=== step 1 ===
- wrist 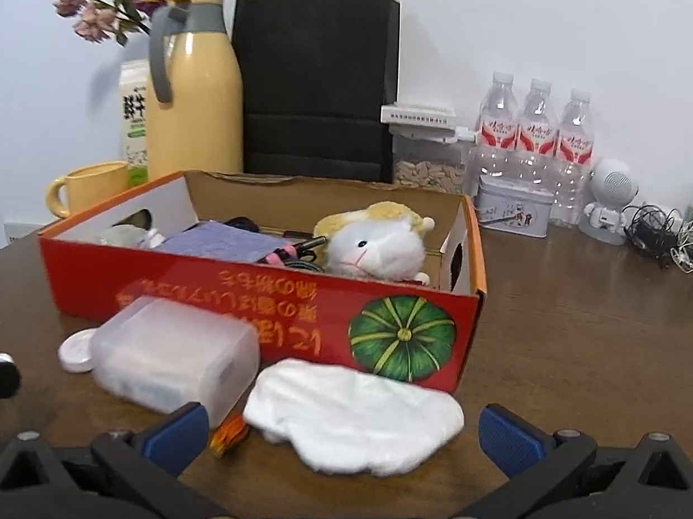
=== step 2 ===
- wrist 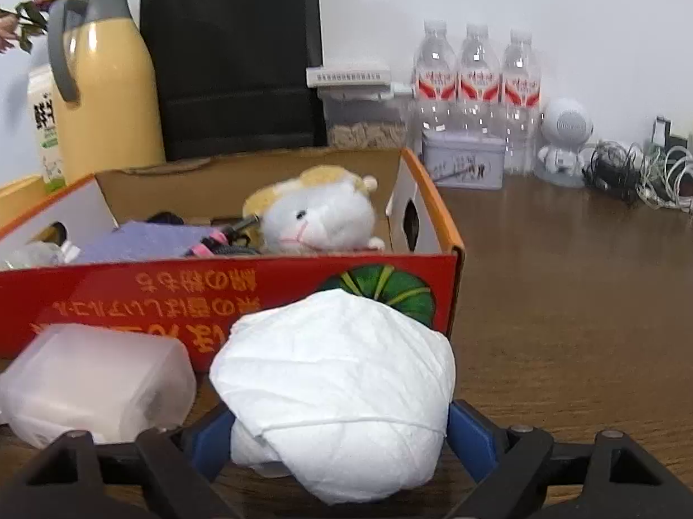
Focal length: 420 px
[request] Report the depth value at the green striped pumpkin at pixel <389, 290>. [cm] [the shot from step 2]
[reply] Looking through the camera, the green striped pumpkin at pixel <389, 290> is about 17.4 centimeters away.
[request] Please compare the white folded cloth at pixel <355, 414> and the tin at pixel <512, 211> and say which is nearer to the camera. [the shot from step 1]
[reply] Between the white folded cloth at pixel <355, 414> and the tin at pixel <512, 211>, the lens is nearest to the white folded cloth.
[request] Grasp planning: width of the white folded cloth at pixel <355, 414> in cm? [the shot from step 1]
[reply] A gripper closing on the white folded cloth at pixel <355, 414> needs an opening of about 9.9 centimeters.
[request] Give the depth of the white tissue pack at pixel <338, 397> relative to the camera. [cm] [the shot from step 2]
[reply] The picture puts the white tissue pack at pixel <338, 397> at a depth of 11.1 centimeters.
